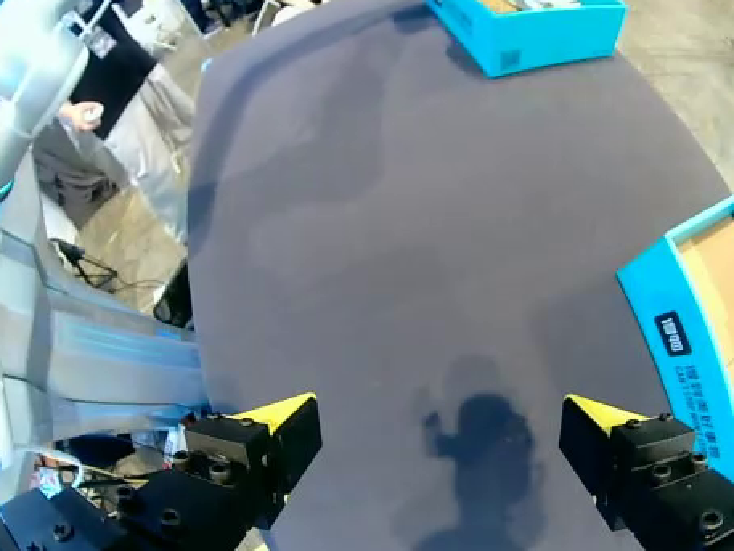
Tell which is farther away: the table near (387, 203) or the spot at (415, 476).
the table near (387, 203)

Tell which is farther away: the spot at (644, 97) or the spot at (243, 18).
the spot at (243, 18)

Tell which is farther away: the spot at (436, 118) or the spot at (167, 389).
the spot at (167, 389)

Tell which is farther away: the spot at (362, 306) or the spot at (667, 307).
the spot at (362, 306)

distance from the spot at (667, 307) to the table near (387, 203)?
403 millimeters

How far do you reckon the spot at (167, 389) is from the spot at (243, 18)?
3521 millimeters

